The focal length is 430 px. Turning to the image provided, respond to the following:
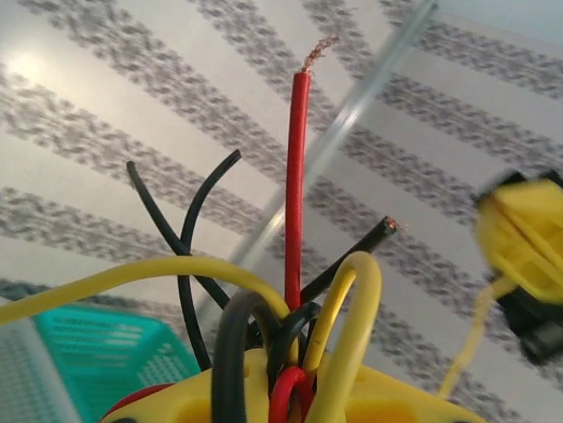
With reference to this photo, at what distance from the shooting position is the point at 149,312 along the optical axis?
84.9 centimetres

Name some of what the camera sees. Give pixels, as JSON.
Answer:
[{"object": "red wire", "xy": [297, 176]}, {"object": "yellow cable", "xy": [477, 328]}]

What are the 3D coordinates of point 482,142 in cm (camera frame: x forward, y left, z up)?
(76.8, -36.8, 12.5)

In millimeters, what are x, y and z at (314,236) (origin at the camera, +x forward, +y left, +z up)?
(886, -69, -53)

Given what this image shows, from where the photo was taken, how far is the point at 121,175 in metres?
0.648

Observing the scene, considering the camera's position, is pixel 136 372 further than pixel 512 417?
Yes

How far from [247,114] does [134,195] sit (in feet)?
0.783

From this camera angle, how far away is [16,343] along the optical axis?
1.726 feet

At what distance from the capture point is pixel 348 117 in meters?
0.902

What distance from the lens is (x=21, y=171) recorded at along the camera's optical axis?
0.546 metres

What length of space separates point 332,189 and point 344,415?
841 millimetres

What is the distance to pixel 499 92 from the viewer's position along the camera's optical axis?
0.778 metres

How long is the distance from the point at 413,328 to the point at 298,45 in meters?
0.537

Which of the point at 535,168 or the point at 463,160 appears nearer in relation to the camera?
the point at 535,168

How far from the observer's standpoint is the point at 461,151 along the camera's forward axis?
0.784m

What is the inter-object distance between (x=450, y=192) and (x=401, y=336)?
275 mm

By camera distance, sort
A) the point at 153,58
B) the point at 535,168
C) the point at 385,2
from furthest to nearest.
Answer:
the point at 385,2
the point at 535,168
the point at 153,58

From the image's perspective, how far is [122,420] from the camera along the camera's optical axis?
2.52 inches
